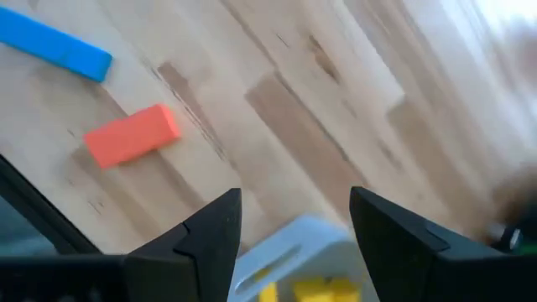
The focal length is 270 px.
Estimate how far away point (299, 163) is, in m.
0.262
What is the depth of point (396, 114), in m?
0.277
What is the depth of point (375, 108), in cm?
27.2
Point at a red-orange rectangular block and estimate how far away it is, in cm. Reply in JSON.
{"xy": [132, 135], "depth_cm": 20.6}
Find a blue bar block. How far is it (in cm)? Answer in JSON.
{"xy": [27, 34], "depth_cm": 20.3}
